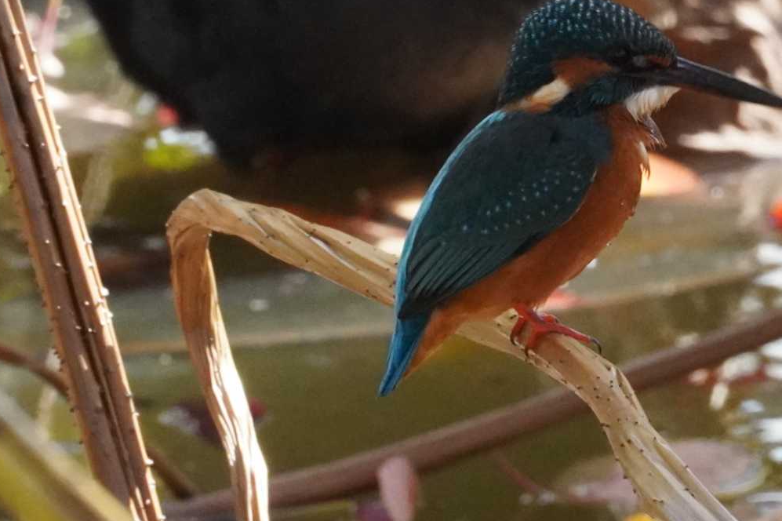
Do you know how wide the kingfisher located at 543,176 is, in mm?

approx. 46 mm

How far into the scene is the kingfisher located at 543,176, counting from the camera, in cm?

approx. 76.6 cm

